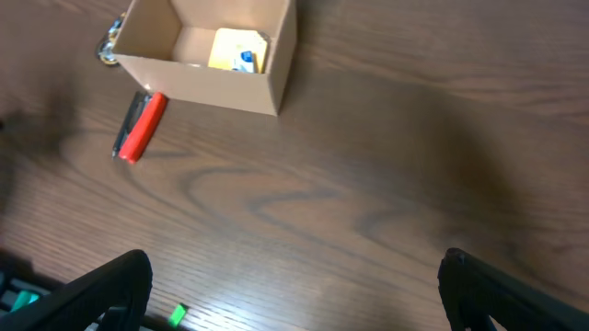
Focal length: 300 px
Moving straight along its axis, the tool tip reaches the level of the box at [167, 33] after 15.8 in.
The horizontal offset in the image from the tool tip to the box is 7.3 in to the left.
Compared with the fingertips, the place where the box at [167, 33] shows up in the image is higher.
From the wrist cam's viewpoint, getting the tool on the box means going up.
